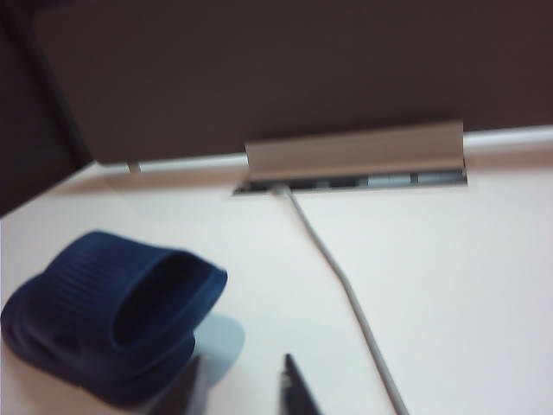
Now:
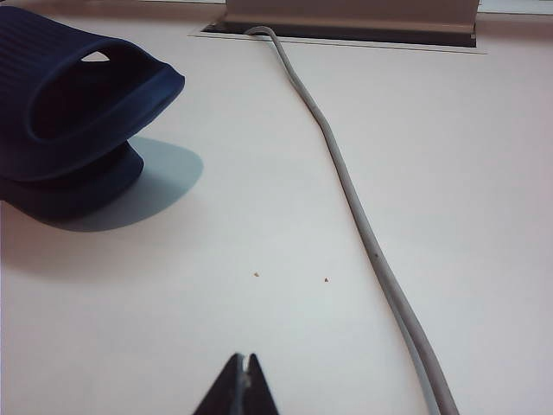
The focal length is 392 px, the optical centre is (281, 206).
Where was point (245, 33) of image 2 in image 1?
[268, 192]
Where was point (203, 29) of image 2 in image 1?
[232, 193]
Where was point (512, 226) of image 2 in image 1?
[527, 372]
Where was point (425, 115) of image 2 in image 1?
[433, 260]
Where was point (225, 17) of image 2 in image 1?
[250, 177]
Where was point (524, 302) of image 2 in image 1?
out of view
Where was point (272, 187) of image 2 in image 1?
[308, 350]
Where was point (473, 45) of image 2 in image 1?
[466, 181]
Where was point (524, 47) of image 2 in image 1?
[512, 178]
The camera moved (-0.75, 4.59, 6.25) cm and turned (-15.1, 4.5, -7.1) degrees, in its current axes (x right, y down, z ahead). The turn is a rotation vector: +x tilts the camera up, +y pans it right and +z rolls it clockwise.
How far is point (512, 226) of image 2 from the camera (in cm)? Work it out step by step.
Same point in image 1: (527, 372)
Lens distortion: small
With the camera's turn undone = (527, 372) rotated by (15.1, -4.5, 7.1) degrees = (456, 279)
Parallax in x = 456 - 512 = -56 px
Pixels from centre = 456 - 281 = 175 px
Depth = (focal length * move right - pixels from centre * move ahead) / parallax = (392 * (-0.75) - 175 * 6.25) / (-56) = (-294 - 1093.75) / (-56) = -1387.75 / (-56) = 24.8 cm
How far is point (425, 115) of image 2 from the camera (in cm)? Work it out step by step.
Same point in image 1: (433, 260)
Lens distortion: small
With the camera's turn undone = (433, 260) rotated by (15.1, -4.5, 7.1) degrees = (396, 172)
Parallax in y = 172 - 115 = 57 px
Pixels from centre = 172 - 206 = -34 px
Depth = (focal length * move down - pixels from centre * move ahead) / parallax = (392 * 4.59 - (-34) * 6.25) / 57 = (1799.28 - (-212.5)) / 57 = 2011.78 / 57 = 35.3 cm
